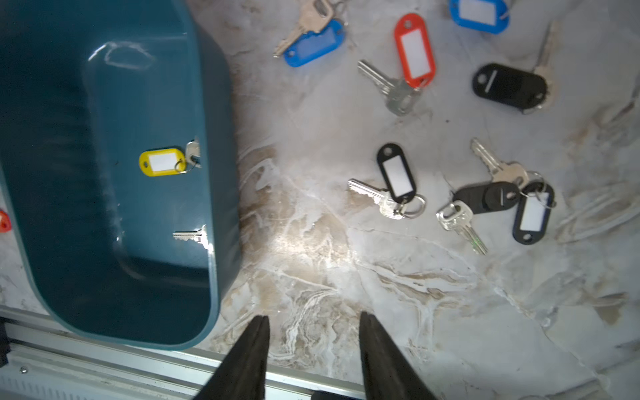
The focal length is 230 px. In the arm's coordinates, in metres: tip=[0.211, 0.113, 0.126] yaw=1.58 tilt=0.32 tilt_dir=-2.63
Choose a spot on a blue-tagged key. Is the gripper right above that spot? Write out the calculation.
Blue-tagged key: pixel (314, 45)
Spot straight below the gripper: (336, 233)
Offset right in the picture ≈ -0.019 m
Offset up in the picture ≈ 0.143 m
Picture right, in the arm's axes = (cos(yaw), sin(yaw)) = (cos(1.58), sin(1.58)) = (-0.009, 1.000)
Picture up, in the arm's axes = (-sin(yaw), cos(yaw)) = (-1.000, -0.009)
Move = offset right × picture right + offset up × picture up = -0.019 × (-0.009, 1.000) + 0.143 × (-1.000, -0.009) = (-0.143, -0.020) m
New position = tip + move = (0.211, 0.113) + (-0.143, -0.020) = (0.068, 0.093) m
Distance to move = √((-0.143)² + (-0.020)²) = 0.144 m
Lined up (within 0.02 m)? 0.144 ≥ 0.02, so no
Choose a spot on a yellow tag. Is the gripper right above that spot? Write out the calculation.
Yellow tag: pixel (163, 161)
Spot straight below the gripper: (336, 233)
Offset right in the picture ≈ -0.160 m
Offset up in the picture ≈ 0.060 m
Picture right, in the arm's axes = (cos(yaw), sin(yaw)) = (cos(1.58), sin(1.58)) = (-0.009, 1.000)
Picture up, in the arm's axes = (-sin(yaw), cos(yaw)) = (-1.000, -0.009)
Move = offset right × picture right + offset up × picture up = -0.160 × (-0.009, 1.000) + 0.060 × (-1.000, -0.009) = (-0.059, -0.161) m
New position = tip + move = (0.211, 0.113) + (-0.059, -0.161) = (0.152, -0.048) m
Distance to move = √((-0.059)² + (-0.161)²) = 0.171 m
Lined up (within 0.02 m)? 0.171 ≥ 0.02, so no
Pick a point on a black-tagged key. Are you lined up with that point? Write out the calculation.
Black-tagged key: pixel (516, 88)
Spot straight below the gripper: (336, 233)
Offset right in the picture ≈ 0.127 m
Offset up in the picture ≈ 0.110 m
Picture right, in the arm's axes = (cos(yaw), sin(yaw)) = (cos(1.58), sin(1.58)) = (-0.009, 1.000)
Picture up, in the arm's axes = (-sin(yaw), cos(yaw)) = (-1.000, -0.009)
Move = offset right × picture right + offset up × picture up = 0.127 × (-0.009, 1.000) + 0.110 × (-1.000, -0.009) = (-0.111, 0.126) m
New position = tip + move = (0.211, 0.113) + (-0.111, 0.126) = (0.100, 0.239) m
Distance to move = √((-0.111)² + 0.126²) = 0.168 m
Lined up (within 0.02 m)? 0.168 ≥ 0.02, so no
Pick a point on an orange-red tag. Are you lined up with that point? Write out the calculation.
Orange-red tag: pixel (412, 38)
Spot straight below the gripper: (336, 233)
Offset right in the picture ≈ 0.052 m
Offset up in the picture ≈ 0.145 m
Picture right, in the arm's axes = (cos(yaw), sin(yaw)) = (cos(1.58), sin(1.58)) = (-0.009, 1.000)
Picture up, in the arm's axes = (-sin(yaw), cos(yaw)) = (-1.000, -0.009)
Move = offset right × picture right + offset up × picture up = 0.052 × (-0.009, 1.000) + 0.145 × (-1.000, -0.009) = (-0.145, 0.051) m
New position = tip + move = (0.211, 0.113) + (-0.145, 0.051) = (0.066, 0.164) m
Distance to move = √((-0.145)² + 0.051²) = 0.154 m
Lined up (within 0.02 m)? 0.154 ≥ 0.02, so no
